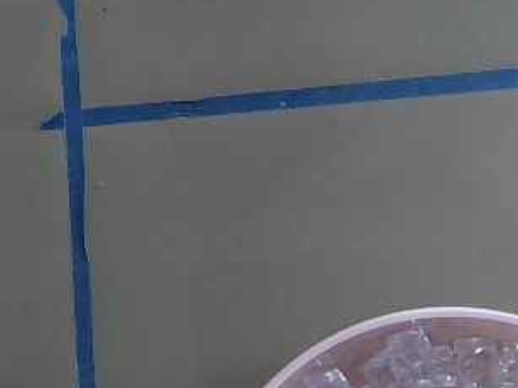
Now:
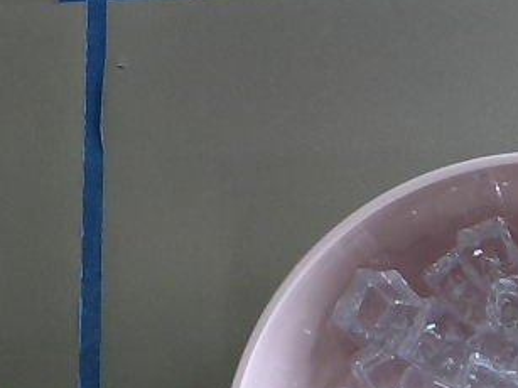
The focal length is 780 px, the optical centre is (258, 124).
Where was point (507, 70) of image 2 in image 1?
[429, 181]
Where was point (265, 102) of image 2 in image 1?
[225, 214]
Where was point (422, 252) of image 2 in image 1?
[358, 356]
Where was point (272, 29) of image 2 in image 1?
[228, 150]
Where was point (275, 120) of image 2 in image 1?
[235, 230]
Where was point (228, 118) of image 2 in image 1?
[194, 230]
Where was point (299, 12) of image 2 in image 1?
[250, 135]
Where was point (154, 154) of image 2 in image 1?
[132, 263]
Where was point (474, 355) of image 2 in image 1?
out of view
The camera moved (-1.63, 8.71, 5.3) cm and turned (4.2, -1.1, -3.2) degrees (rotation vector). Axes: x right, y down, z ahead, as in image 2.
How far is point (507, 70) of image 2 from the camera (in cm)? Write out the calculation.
In image 1: (429, 181)
Lens distortion: small
With the camera's turn undone = (429, 181) rotated by (-4.2, 1.1, 3.2) degrees = (441, 249)
Disparity in y = 249 - 70 = 179 px
Pixels from centre = 249 - 124 = 125 px
Depth = (focal length * move down - pixels from centre * move ahead) / disparity = (780 * 8.71 - 125 * 5.3) / 179 = (6793.8 - 662.5) / 179 = 6131.3 / 179 = 34.3 cm
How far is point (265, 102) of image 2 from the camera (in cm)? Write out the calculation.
In image 1: (225, 214)
Lens distortion: small
With the camera's turn undone = (225, 214) rotated by (-4.2, 1.1, 3.2) degrees = (233, 271)
Disparity in y = 271 - 102 = 169 px
Pixels from centre = 271 - 124 = 147 px
Depth = (focal length * move down - pixels from centre * move ahead) / disparity = (780 * 8.71 - 147 * 5.3) / 169 = (6793.8 - 779.1) / 169 = 6014.7 / 169 = 35.6 cm
